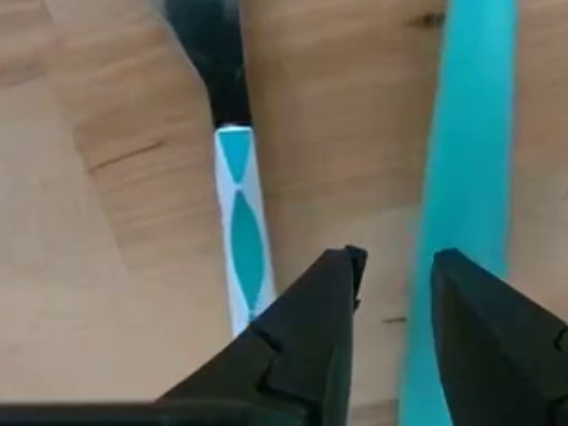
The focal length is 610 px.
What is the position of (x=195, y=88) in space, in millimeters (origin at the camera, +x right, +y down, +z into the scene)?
(-16, -23, 111)

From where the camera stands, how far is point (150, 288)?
129 millimetres

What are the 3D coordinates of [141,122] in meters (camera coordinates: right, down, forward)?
(-0.026, -0.017, 0.115)

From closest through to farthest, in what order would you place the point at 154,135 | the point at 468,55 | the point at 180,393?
1. the point at 180,393
2. the point at 468,55
3. the point at 154,135

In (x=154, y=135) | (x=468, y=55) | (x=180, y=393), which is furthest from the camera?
(x=154, y=135)

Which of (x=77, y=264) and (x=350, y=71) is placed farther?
(x=77, y=264)

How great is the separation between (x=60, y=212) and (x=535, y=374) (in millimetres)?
95

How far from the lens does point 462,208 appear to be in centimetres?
10.2

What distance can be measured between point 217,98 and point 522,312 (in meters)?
0.06

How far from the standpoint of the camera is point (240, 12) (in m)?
0.10

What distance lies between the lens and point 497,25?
0.301ft

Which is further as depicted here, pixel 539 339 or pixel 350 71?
pixel 350 71

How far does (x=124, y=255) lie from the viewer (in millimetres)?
126

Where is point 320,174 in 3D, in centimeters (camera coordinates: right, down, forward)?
(0.7, -0.7, 11.6)

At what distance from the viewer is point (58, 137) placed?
11.8cm

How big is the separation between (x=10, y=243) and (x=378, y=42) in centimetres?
8.3

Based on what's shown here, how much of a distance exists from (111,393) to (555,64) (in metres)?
0.12

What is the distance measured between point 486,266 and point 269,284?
0.04 metres

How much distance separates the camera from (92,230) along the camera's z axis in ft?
0.41

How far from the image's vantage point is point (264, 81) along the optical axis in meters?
0.11

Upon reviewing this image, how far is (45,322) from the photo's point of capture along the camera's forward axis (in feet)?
0.44

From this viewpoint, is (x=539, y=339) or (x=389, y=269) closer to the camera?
(x=539, y=339)

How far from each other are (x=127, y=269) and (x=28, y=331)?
2.7 centimetres
